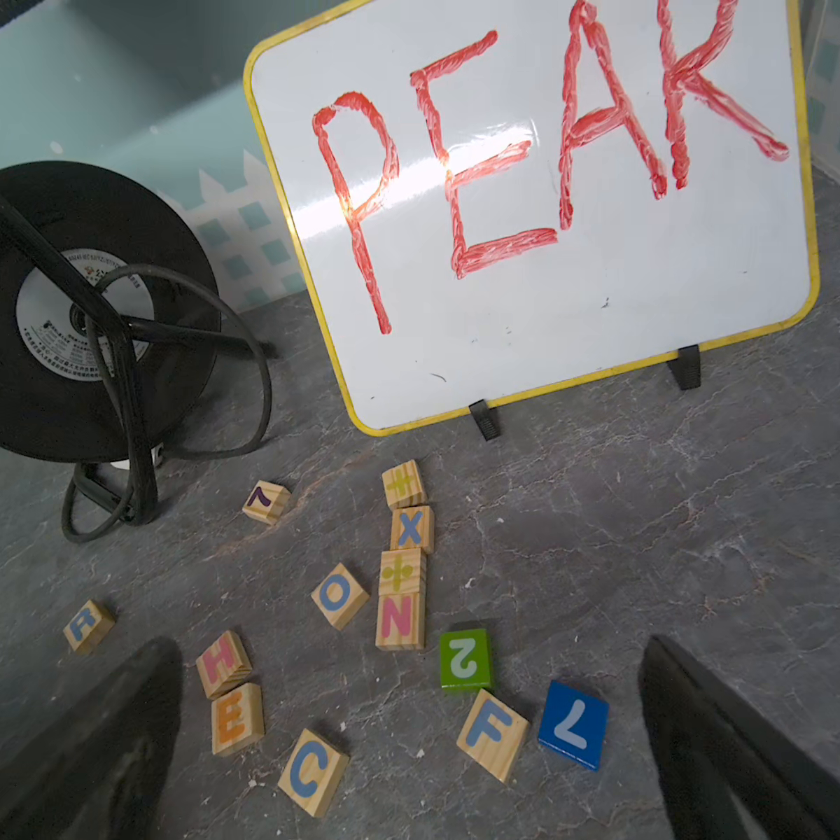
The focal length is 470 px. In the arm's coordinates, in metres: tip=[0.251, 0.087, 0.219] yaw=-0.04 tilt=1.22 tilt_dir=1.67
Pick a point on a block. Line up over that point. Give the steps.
Block: pixel (318, 765)
Going straight down, the gripper lands at: (554, 793)
Gap right in the picture ≈ -0.132 m
Gap up in the picture ≈ 0.013 m
Picture right, in the arm's axes = (cos(yaw), sin(yaw)) = (cos(-0.04), sin(-0.04)) = (0.999, -0.040)
Picture up, in the arm's axes = (-sin(yaw), cos(yaw)) = (0.040, 0.999)
Move = gap right × picture right + gap up × picture up = -0.132 × (0.999, -0.040) + 0.013 × (0.040, 0.999) = (-0.131, 0.018) m
New position = tip + move = (0.251, 0.087) + (-0.131, 0.018) = (0.120, 0.105) m
Length of the move = √((-0.131)² + 0.018²) = 0.132 m
Already lined up (within 0.02 m)? 0.132 ≥ 0.02, so no
